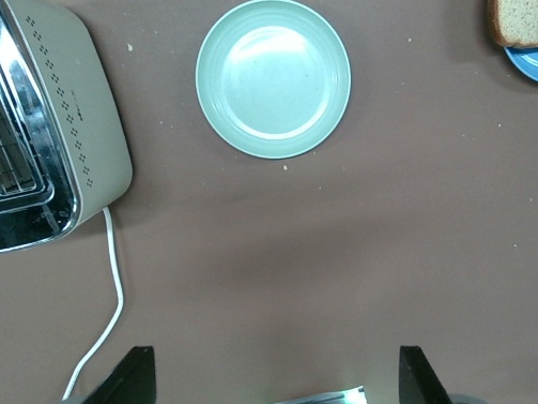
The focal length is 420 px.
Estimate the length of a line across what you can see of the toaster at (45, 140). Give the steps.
Real span: about 24.8 cm
Edges: (45, 2), (45, 241)
Apparent span = 241 - 2 = 239 px
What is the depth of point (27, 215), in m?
0.394
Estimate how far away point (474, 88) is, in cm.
57.6
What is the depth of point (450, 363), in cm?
69.5
